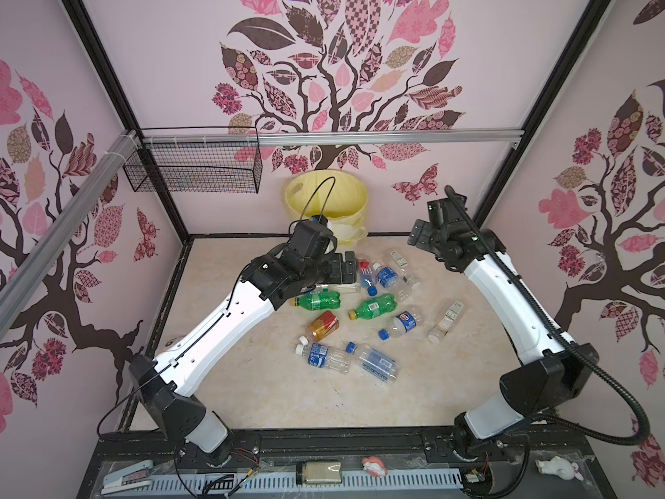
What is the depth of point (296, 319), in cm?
99.2
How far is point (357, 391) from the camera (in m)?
0.852
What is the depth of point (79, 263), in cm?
72.1
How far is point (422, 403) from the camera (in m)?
0.830
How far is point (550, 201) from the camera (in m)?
0.868
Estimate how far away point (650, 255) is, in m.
0.612
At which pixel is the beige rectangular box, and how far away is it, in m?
(315, 473), 0.690 m
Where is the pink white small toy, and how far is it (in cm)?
(374, 465), 68.4 cm
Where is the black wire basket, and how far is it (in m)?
(223, 153), 0.943 m
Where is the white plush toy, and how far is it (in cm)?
(560, 467), 70.5 cm
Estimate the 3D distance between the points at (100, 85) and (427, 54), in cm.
86.3
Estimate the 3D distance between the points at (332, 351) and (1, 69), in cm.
93.3
